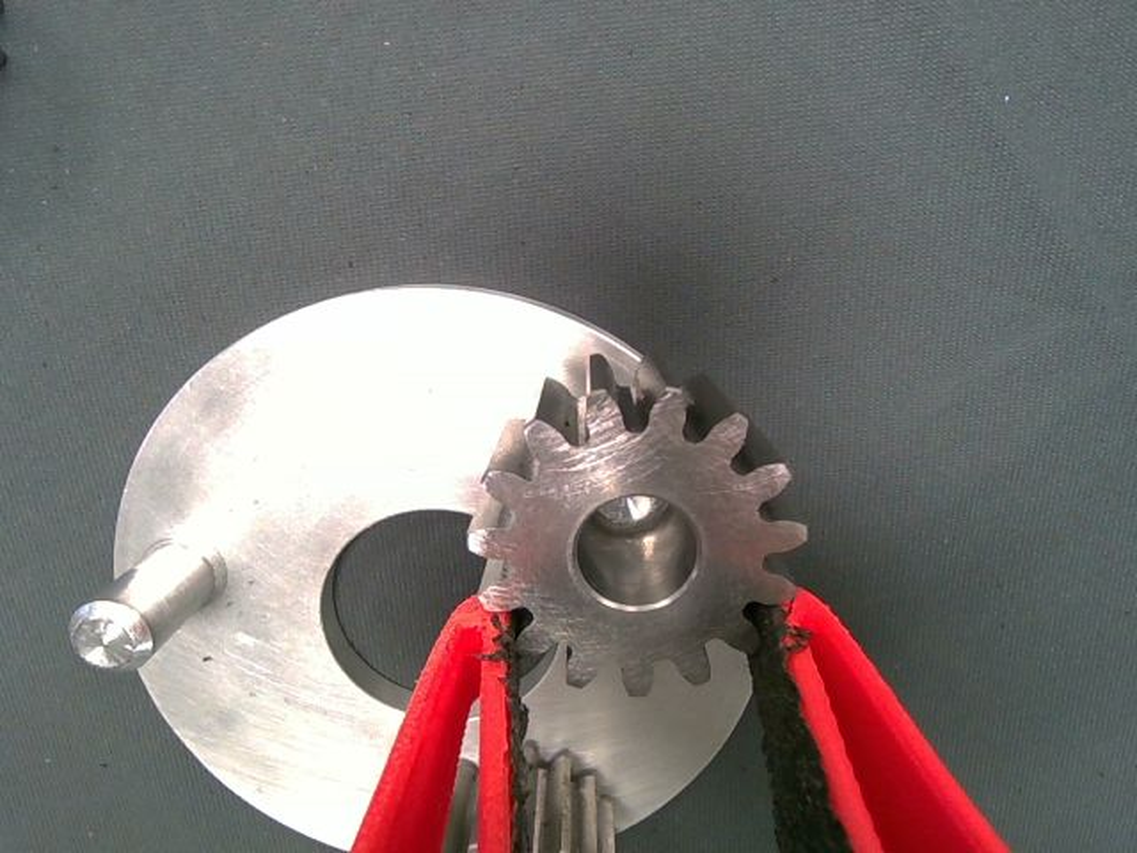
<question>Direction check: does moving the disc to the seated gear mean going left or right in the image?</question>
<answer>right</answer>
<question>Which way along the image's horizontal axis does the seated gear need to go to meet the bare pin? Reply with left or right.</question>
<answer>left</answer>
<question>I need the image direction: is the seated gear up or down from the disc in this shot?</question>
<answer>down</answer>
